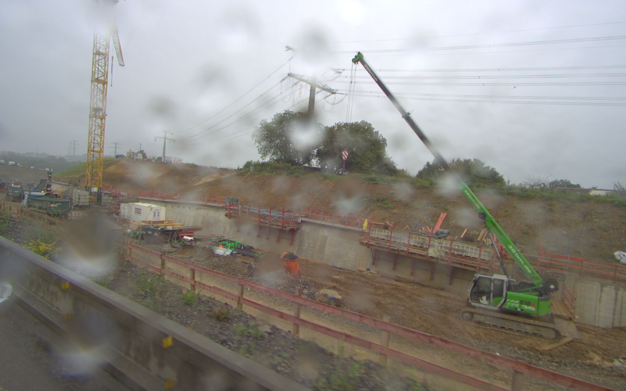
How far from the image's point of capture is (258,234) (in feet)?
135

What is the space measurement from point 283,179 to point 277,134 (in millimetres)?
19711

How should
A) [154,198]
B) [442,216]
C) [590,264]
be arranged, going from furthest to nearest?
[154,198] > [442,216] > [590,264]

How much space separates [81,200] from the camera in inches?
1807

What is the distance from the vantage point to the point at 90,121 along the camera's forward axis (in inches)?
1886

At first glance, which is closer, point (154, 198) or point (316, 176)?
point (316, 176)

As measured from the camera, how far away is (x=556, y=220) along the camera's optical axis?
30.1 m

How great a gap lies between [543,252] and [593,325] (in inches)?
244

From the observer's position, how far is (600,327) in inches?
740

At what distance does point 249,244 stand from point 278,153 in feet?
101

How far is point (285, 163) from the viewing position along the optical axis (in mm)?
58797

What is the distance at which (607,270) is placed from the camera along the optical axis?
78.5ft

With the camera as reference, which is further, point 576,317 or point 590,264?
point 590,264

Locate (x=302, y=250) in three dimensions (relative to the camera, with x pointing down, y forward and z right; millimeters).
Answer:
(5155, 37040, -1343)

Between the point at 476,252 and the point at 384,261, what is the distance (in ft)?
27.1

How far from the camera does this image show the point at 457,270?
27.7 metres

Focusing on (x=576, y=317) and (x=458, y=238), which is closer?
(x=576, y=317)

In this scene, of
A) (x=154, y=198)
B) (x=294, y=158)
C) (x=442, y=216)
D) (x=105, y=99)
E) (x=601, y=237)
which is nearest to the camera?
(x=601, y=237)

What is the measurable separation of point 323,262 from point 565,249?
21436mm

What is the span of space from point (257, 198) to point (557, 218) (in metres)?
36.7

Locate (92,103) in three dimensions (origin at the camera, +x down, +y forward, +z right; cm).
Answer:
(-1411, 4691, -3237)

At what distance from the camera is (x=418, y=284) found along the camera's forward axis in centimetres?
2522

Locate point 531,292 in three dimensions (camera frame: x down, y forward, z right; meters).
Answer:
(4.60, 17.47, 11.79)
